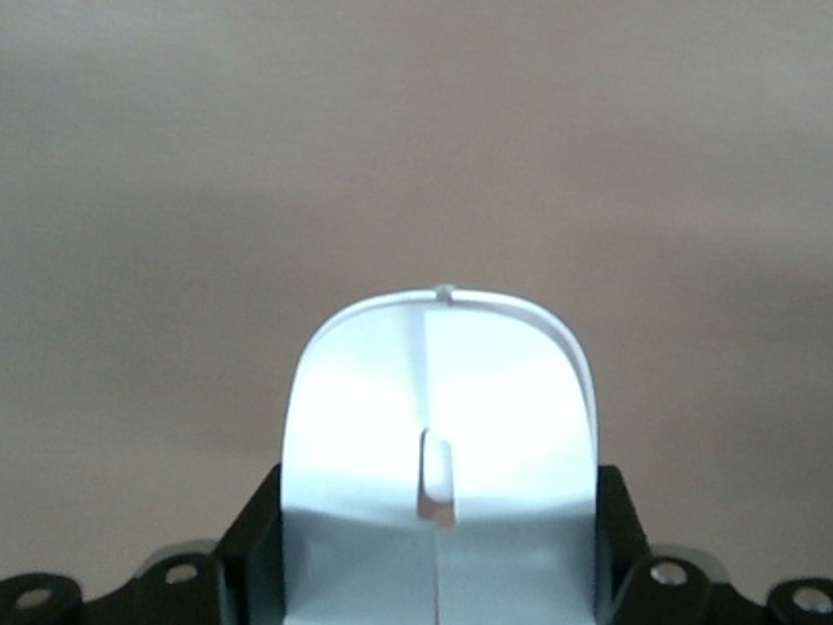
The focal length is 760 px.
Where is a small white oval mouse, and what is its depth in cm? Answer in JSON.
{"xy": [440, 457], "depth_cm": 12.6}
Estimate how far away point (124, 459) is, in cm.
34.3
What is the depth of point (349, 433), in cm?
12.8
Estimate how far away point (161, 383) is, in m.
0.335
